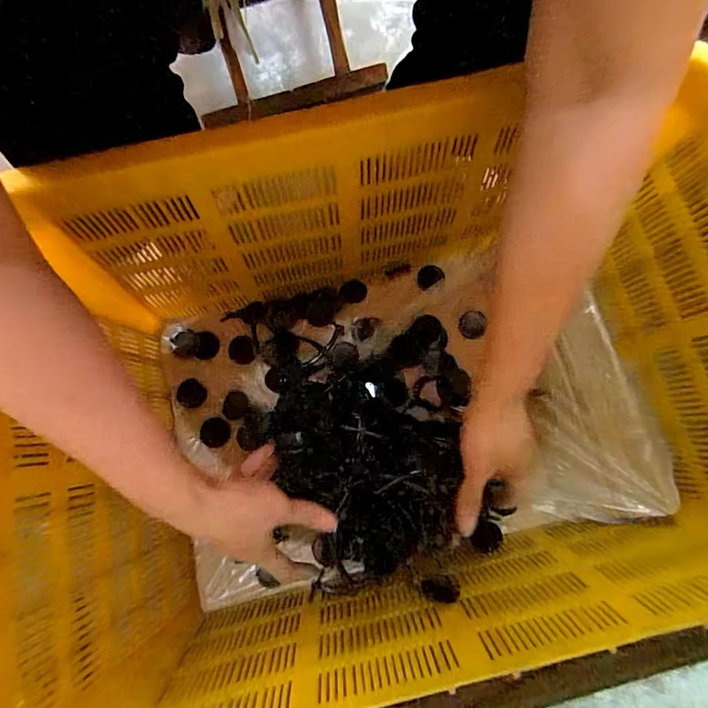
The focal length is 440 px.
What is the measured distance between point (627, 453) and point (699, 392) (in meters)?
0.090

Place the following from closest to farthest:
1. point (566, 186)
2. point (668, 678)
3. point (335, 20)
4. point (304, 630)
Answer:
point (566, 186)
point (668, 678)
point (304, 630)
point (335, 20)

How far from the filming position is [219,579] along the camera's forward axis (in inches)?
19.95

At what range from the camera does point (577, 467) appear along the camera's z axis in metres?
0.498

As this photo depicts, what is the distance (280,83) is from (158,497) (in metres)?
0.638

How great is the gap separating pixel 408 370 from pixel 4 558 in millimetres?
411

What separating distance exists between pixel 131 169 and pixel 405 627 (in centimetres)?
43.8

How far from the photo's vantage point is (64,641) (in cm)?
33.4

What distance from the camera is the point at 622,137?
0.814ft

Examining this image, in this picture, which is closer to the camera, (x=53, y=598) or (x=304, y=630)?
(x=53, y=598)

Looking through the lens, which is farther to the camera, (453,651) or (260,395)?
(260,395)

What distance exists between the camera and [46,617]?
322 millimetres

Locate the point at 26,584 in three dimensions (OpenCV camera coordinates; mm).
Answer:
(-227, 157, 312)

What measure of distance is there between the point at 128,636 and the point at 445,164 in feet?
1.628

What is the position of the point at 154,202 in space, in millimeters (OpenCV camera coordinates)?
(-169, -130, 355)

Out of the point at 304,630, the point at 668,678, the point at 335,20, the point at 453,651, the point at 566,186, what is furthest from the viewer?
the point at 335,20

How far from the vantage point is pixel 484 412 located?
0.350 meters

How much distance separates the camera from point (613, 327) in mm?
481

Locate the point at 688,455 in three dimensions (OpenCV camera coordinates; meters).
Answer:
(0.325, 0.095, 0.455)

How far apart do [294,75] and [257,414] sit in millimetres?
530

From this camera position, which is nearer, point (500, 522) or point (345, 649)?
point (345, 649)

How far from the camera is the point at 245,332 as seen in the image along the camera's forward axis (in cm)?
53.7

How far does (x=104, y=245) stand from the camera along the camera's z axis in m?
0.385
